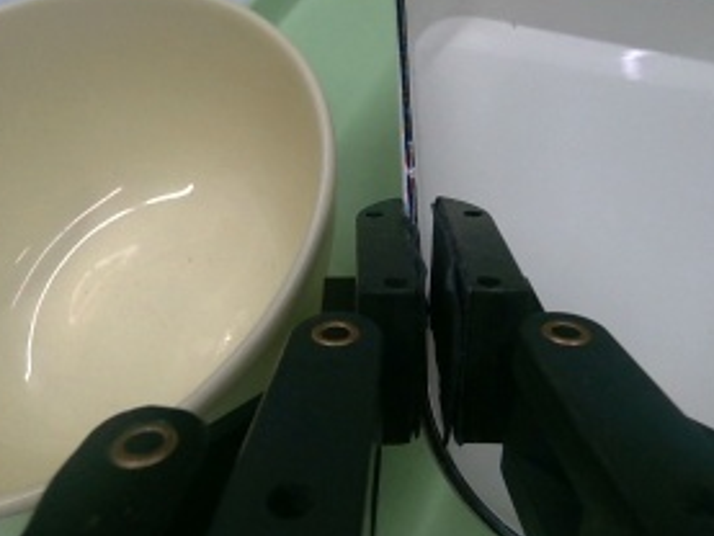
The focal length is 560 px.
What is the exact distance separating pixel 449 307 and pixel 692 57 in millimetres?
177

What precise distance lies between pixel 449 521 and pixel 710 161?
0.474 ft

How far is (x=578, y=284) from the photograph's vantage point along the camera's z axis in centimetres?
16.3

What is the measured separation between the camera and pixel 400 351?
0.08m

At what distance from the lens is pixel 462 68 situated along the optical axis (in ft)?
0.68

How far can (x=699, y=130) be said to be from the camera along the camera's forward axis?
188 millimetres

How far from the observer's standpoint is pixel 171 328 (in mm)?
171

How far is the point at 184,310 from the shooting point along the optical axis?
173mm

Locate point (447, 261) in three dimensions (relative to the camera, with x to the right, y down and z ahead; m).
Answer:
(0.016, -0.001, 0.095)

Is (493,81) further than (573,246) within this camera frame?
Yes

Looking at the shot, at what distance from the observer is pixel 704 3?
0.19 m

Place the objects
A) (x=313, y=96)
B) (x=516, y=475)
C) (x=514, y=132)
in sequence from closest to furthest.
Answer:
(x=516, y=475)
(x=313, y=96)
(x=514, y=132)

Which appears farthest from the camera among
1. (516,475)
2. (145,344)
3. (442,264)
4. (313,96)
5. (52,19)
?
(145,344)

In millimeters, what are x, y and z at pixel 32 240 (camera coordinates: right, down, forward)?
(-99, -8, 175)

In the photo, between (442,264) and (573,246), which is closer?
(442,264)

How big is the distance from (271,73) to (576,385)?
11.0 cm

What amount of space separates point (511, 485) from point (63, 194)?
158 millimetres

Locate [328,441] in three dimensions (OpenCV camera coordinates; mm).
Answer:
(-3, 18, 58)

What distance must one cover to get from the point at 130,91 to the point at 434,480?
137mm

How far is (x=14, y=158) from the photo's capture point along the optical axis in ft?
0.53

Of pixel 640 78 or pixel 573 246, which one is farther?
pixel 640 78

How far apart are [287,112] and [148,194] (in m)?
0.07

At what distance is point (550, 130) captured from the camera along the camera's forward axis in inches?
7.55
